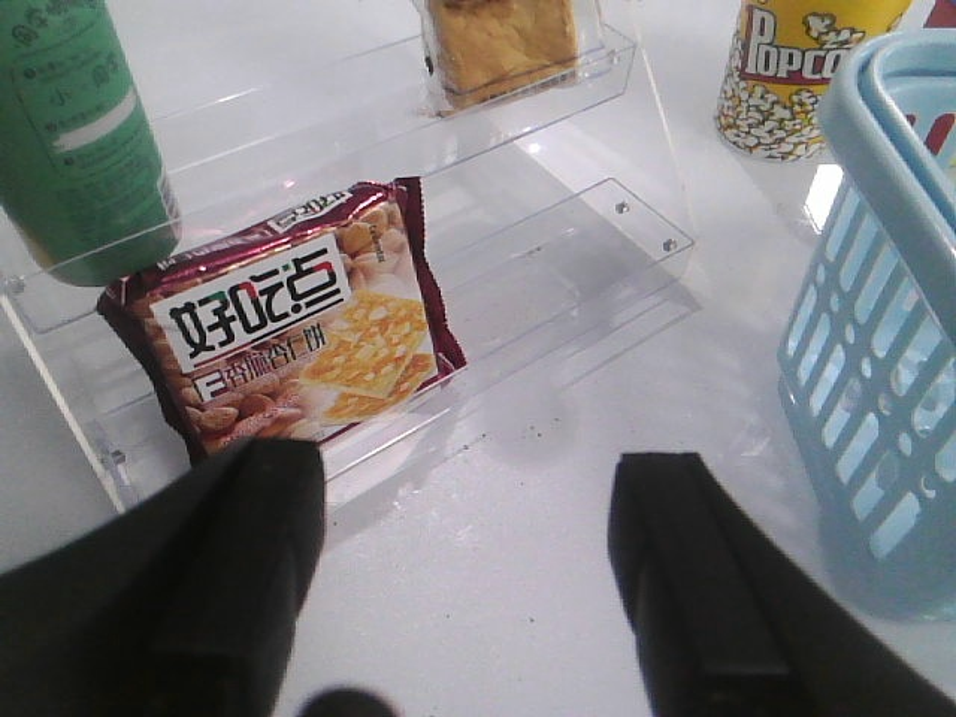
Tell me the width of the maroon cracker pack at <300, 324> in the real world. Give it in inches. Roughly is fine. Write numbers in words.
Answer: Five inches.
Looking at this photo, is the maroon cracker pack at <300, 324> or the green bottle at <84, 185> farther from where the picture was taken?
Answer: The maroon cracker pack.
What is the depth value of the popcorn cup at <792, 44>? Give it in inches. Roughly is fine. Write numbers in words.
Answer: Nineteen inches.
